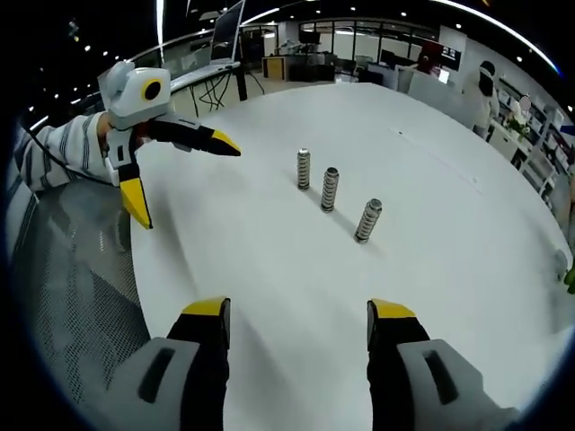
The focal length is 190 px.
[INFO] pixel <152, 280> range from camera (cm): 17
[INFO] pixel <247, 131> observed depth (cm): 39
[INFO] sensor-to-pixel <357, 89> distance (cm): 68
